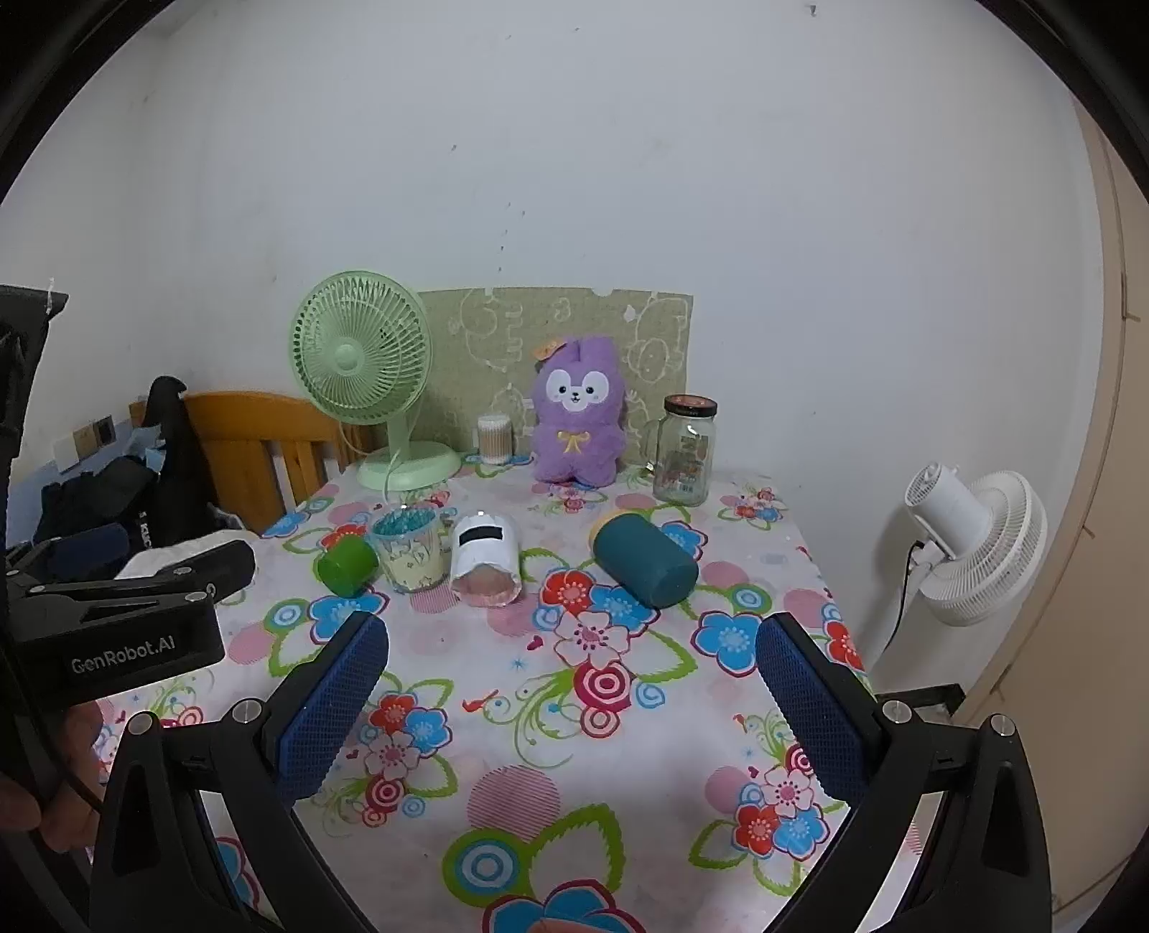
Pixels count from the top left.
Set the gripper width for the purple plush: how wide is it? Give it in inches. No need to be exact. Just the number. 5
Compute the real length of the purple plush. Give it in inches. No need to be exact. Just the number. 9
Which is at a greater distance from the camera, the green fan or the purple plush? purple plush
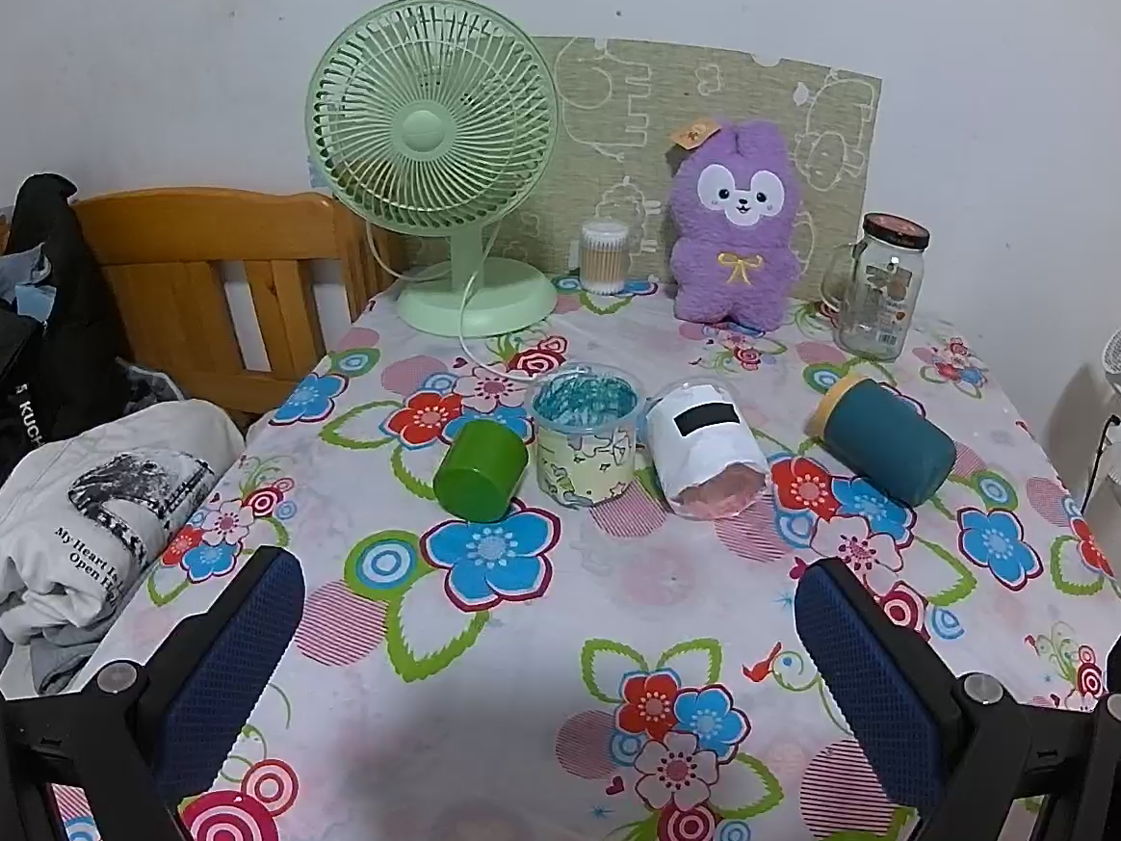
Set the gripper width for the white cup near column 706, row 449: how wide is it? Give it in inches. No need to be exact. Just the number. 3
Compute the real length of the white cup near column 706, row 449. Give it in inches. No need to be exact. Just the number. 4
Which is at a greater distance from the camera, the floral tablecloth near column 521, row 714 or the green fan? green fan
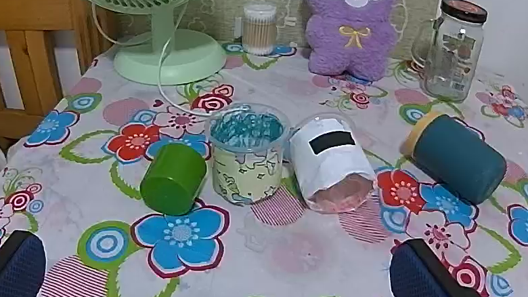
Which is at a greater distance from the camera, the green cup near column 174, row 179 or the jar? jar
